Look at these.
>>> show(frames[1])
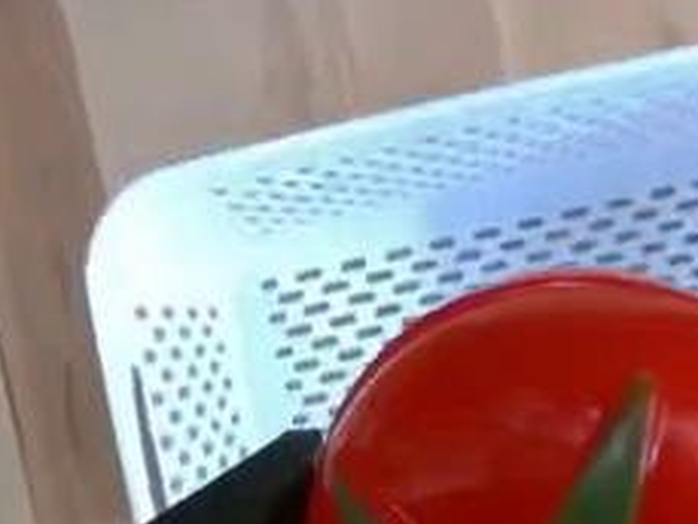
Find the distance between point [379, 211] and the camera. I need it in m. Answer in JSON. {"estimate_m": 0.313}
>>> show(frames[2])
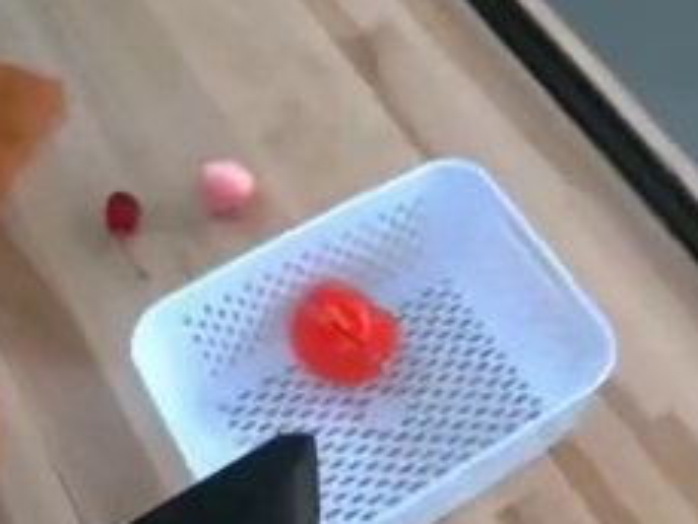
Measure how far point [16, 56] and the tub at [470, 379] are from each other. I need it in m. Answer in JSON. {"estimate_m": 0.379}
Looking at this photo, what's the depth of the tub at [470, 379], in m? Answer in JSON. {"estimate_m": 0.538}
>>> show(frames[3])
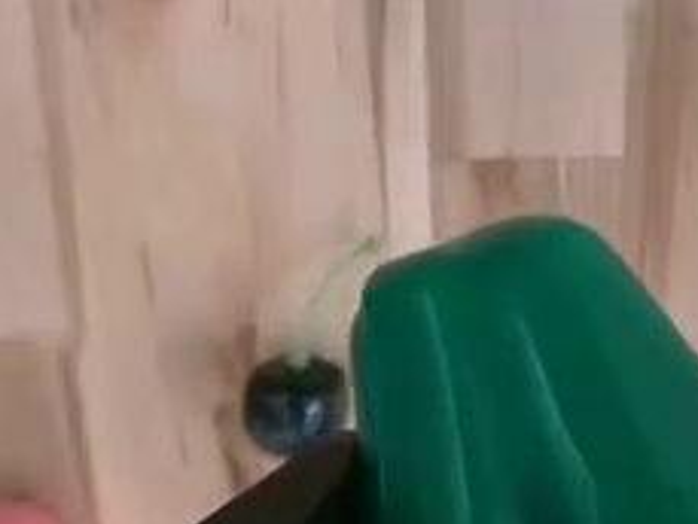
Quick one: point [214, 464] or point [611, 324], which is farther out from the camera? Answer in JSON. {"estimate": "point [214, 464]"}
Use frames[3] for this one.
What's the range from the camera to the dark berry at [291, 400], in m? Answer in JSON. {"estimate_m": 0.224}
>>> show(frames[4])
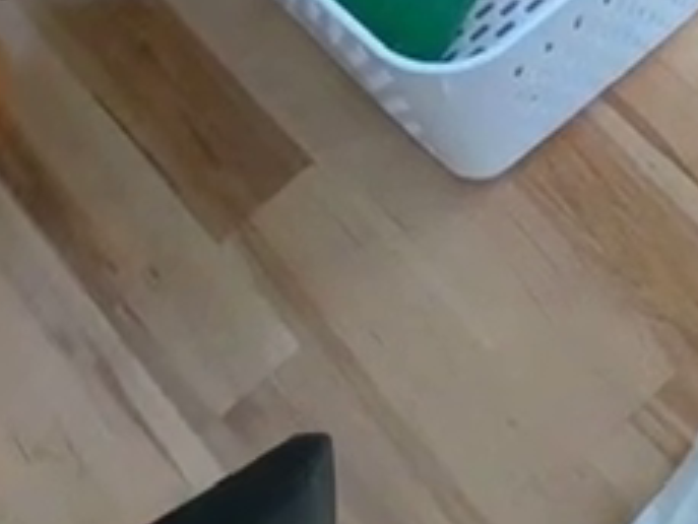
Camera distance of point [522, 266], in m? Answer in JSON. {"estimate_m": 0.319}
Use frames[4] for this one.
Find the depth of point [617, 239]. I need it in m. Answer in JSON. {"estimate_m": 0.315}
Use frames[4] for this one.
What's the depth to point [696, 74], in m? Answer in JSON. {"estimate_m": 0.330}
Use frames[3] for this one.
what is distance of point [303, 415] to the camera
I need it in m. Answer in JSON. {"estimate_m": 0.224}
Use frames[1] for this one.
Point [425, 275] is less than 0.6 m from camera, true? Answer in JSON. {"estimate": true}
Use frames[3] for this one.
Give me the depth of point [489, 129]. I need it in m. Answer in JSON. {"estimate_m": 0.222}
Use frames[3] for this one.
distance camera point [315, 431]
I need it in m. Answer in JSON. {"estimate_m": 0.225}
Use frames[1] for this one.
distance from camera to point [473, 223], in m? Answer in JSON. {"estimate_m": 0.314}
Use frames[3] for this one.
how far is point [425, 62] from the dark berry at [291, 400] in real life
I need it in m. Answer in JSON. {"estimate_m": 0.081}
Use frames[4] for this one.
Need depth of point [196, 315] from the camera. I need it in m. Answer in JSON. {"estimate_m": 0.341}
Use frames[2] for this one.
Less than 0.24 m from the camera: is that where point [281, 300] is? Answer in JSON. {"estimate": false}
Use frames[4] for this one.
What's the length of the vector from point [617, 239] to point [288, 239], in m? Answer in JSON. {"estimate_m": 0.110}
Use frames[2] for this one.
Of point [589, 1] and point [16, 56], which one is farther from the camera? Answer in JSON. {"estimate": "point [589, 1]"}
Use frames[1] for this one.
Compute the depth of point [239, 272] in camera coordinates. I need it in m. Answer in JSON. {"estimate_m": 0.321}
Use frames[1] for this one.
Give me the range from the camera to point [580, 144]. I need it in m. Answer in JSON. {"estimate_m": 0.285}
